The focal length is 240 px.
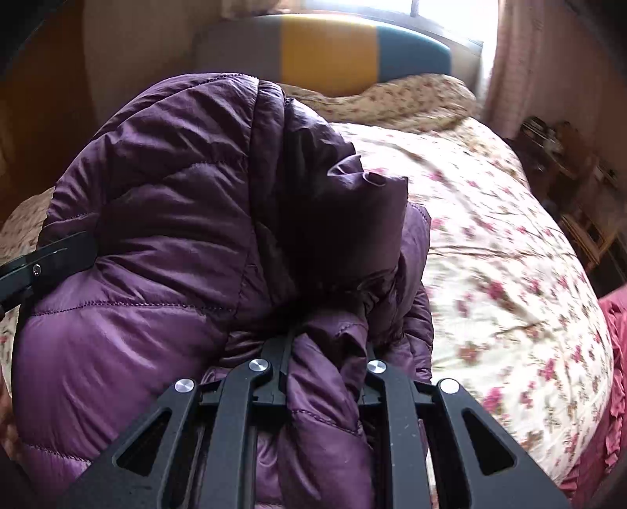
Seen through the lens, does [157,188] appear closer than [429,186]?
Yes

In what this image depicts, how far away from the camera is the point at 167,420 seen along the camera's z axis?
4.8cm

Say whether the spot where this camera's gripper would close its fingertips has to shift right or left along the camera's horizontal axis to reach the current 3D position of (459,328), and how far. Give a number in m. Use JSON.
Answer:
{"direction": "right", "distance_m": 0.129}

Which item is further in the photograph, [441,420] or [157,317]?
[157,317]

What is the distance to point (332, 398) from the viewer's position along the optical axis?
0.062m

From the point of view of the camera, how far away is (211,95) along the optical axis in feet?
0.296

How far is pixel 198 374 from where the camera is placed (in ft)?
0.253

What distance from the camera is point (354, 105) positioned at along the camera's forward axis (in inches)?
29.15

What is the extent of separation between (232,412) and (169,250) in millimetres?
63

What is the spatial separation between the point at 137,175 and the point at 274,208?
6.7 centimetres

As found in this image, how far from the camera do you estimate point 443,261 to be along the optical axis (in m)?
0.225

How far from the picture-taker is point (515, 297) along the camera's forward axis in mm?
196

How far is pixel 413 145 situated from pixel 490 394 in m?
0.571

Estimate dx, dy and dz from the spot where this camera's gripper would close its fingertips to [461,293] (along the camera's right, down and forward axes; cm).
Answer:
(14.4, -0.6, 7.1)

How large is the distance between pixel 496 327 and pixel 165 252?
0.261m

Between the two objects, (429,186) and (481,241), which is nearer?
(481,241)

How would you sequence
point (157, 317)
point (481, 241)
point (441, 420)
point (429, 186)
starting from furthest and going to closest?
1. point (429, 186)
2. point (481, 241)
3. point (157, 317)
4. point (441, 420)

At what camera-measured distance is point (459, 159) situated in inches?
15.90

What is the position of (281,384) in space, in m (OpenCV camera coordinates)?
(-0.010, 0.038, 0.068)

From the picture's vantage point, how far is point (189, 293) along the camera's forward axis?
83mm

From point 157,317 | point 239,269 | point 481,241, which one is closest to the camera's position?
point 157,317

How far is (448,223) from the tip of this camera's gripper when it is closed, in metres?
0.232

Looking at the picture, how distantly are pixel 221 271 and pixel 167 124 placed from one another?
0.247 feet

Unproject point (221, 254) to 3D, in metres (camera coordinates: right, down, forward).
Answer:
(-0.036, -0.003, 0.091)

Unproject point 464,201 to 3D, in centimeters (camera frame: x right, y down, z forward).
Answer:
(22.6, -9.0, 29.7)

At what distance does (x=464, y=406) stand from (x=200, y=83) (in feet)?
0.601

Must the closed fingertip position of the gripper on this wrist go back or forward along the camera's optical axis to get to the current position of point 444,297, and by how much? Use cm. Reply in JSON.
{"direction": "forward", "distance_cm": 6.8}
